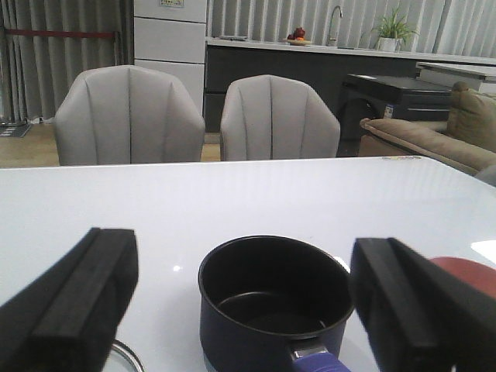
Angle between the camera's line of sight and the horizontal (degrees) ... 23
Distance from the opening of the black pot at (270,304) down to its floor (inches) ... 3.3
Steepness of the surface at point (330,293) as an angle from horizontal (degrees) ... 87
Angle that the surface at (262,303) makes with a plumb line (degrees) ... 88
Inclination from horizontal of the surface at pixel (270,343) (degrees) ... 86
